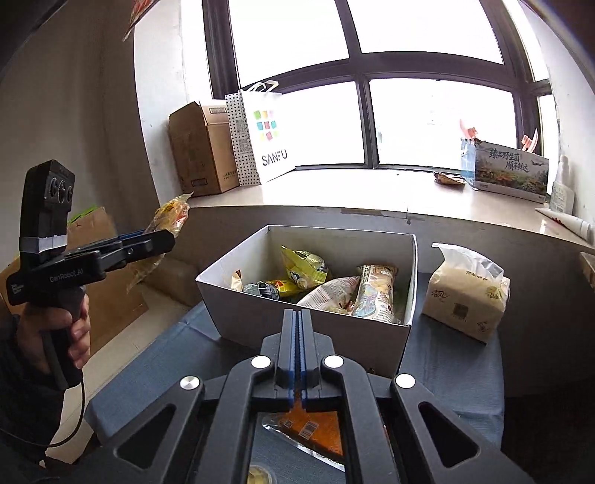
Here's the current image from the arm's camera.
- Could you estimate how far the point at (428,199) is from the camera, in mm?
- 463 millimetres
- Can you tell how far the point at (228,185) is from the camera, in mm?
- 860 millimetres
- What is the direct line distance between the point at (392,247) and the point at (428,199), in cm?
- 22.1 centimetres
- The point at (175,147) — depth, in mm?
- 810 millimetres
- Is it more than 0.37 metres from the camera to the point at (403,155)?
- Yep
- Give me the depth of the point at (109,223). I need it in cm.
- 68.3 centimetres
